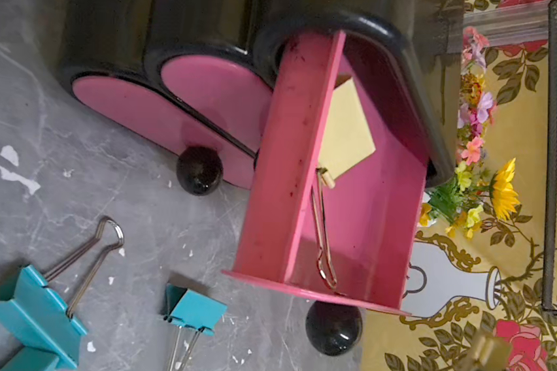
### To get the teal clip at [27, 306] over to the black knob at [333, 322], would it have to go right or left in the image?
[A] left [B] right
B

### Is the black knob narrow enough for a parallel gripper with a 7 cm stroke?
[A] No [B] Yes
B

